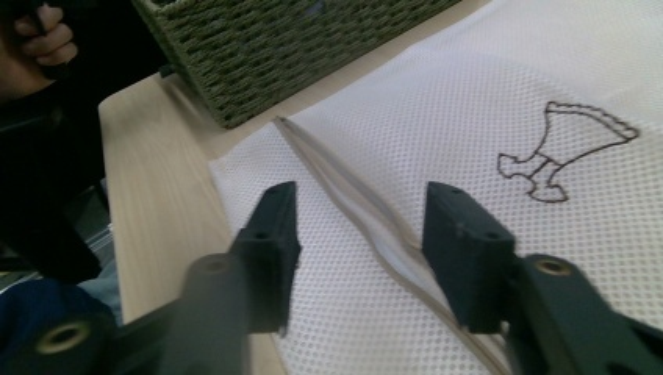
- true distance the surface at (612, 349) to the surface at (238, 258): 6 cm.
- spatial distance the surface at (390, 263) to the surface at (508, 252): 13 cm.
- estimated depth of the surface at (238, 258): 7 cm.
